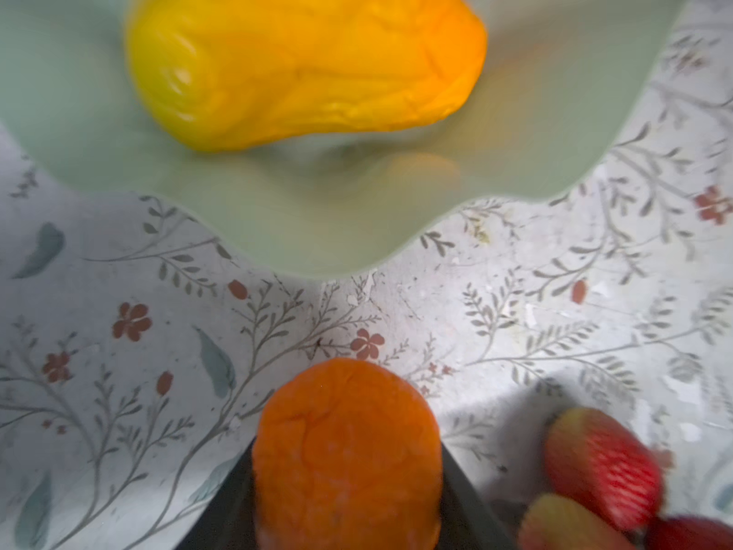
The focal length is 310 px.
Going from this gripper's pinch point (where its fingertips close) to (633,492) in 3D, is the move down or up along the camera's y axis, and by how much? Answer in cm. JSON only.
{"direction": "down", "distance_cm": 1.8}

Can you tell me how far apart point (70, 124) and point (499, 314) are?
0.554 ft

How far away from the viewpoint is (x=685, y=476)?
153mm

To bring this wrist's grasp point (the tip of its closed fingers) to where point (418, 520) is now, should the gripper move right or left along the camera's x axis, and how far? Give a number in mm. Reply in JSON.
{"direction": "right", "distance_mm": 20}

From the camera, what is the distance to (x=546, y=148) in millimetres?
97

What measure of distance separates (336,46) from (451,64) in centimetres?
4.4

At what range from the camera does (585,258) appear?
15.4cm

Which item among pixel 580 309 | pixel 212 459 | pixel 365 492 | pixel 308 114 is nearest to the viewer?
pixel 365 492

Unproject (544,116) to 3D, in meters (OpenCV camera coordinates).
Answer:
(0.055, -0.047, 0.101)

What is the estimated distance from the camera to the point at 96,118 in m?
0.09

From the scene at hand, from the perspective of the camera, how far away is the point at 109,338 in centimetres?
12.7

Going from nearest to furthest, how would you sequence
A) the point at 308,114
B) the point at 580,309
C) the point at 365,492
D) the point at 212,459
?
the point at 365,492
the point at 308,114
the point at 212,459
the point at 580,309

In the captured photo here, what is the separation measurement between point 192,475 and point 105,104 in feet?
0.45

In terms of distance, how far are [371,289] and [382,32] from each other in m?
0.09

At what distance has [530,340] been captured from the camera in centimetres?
14.9

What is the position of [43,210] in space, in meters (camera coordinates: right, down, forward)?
(-0.145, -0.027, 0.127)

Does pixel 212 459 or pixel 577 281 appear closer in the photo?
pixel 212 459

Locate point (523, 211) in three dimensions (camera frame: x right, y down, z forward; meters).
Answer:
(0.073, -0.028, 0.152)

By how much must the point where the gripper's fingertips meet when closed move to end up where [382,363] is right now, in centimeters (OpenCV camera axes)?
(1.5, -1.3, 4.6)

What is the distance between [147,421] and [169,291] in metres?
0.05

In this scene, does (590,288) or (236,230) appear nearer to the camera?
(236,230)

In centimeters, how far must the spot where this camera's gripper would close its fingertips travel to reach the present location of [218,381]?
6.9

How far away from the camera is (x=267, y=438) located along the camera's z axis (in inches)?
3.02

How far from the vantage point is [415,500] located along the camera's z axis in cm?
7.3

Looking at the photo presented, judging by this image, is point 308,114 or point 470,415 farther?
point 470,415

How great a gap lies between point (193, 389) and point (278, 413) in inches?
2.91

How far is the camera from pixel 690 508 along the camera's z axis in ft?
0.50
